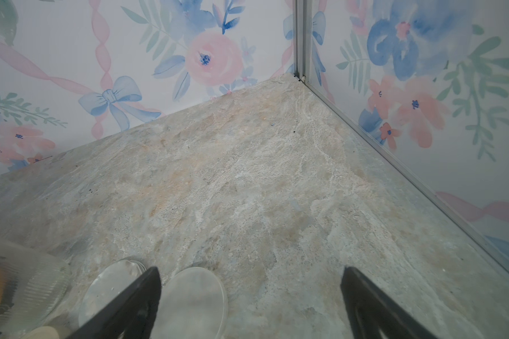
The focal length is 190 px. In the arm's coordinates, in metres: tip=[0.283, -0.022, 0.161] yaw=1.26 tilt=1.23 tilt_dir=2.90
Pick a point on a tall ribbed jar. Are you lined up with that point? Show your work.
Tall ribbed jar: at (32, 274)
Spot straight below the gripper: (282, 323)
Gap right in the image ≈ -0.300 m
Gap up in the image ≈ 0.042 m
Image right, in the arm's axes = (cos(yaw), sin(yaw)) = (cos(1.26), sin(1.26)) = (0.306, 0.952)
Image up, in the arm's axes = (-sin(yaw), cos(yaw)) = (-0.952, 0.306)
Move = gap right × image right + gap up × image up = -0.300 × (0.306, 0.952) + 0.042 × (-0.952, 0.306) = (-0.132, -0.273) m
New position = tip + move = (0.283, -0.022) + (-0.132, -0.273) = (0.151, -0.295) m
Length of the move = √((-0.132)² + (-0.273)²) = 0.303 m
Lined up (within 0.02 m)? 0.303 ≥ 0.02, so no
